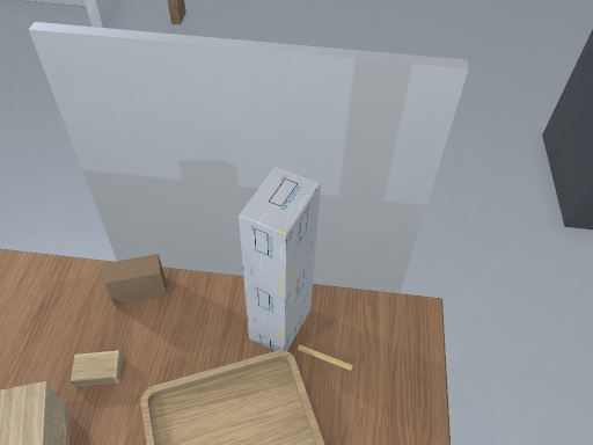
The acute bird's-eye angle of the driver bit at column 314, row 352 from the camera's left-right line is 23°.
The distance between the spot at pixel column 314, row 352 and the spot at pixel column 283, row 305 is 11 centimetres.
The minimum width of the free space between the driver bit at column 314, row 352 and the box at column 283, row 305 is 1 centimetre.
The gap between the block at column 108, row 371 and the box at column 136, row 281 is 7 centimetres.
